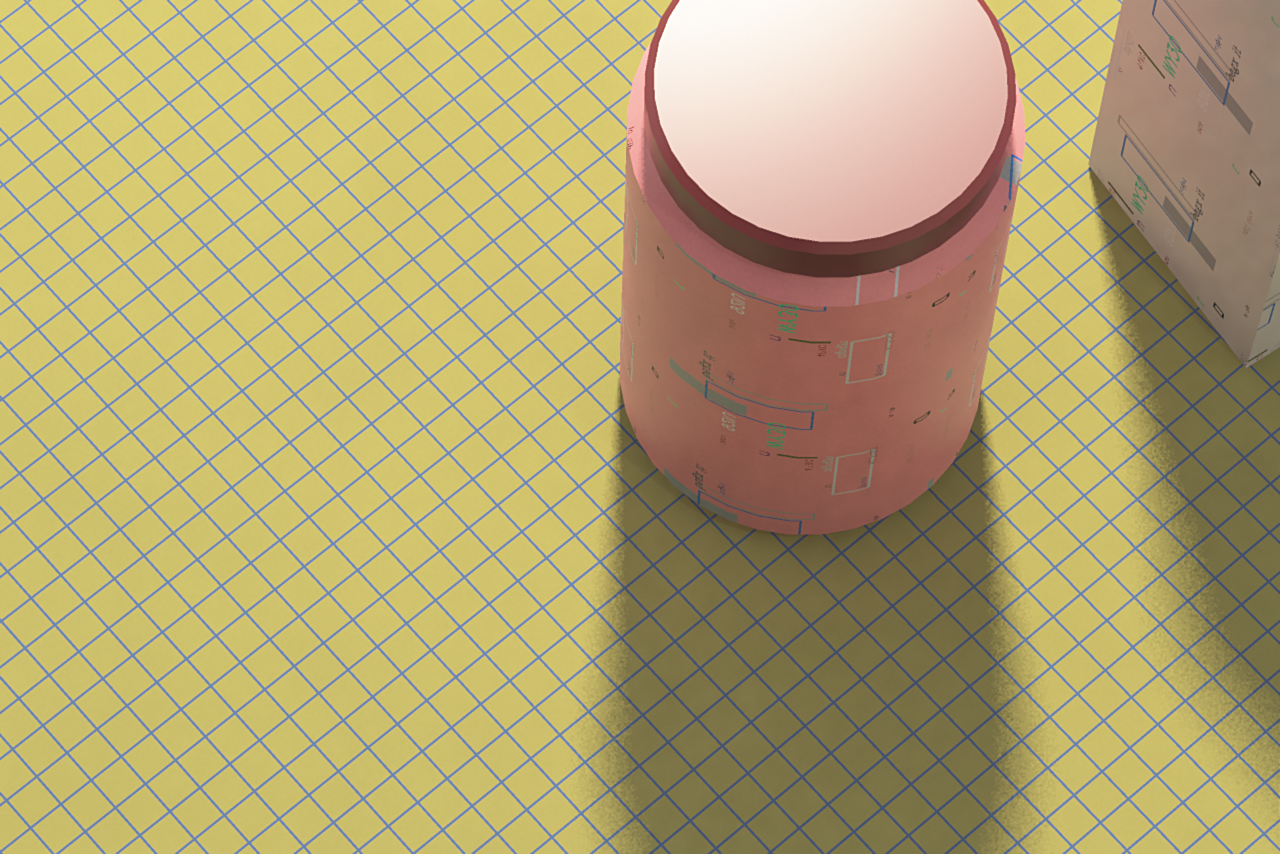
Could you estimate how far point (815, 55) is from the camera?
About 109.8 centimetres
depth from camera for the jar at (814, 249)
About 108.1 centimetres
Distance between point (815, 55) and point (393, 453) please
About 17.7 centimetres
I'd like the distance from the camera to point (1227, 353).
About 123.6 centimetres
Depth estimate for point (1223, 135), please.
About 117.0 centimetres
